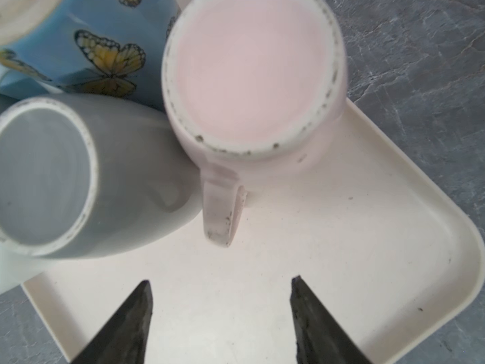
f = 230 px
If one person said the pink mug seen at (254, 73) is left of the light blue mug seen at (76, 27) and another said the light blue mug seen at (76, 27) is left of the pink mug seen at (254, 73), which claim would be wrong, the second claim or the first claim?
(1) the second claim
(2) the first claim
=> (2)
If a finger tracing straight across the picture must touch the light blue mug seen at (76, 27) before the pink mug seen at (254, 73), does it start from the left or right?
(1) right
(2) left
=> (2)
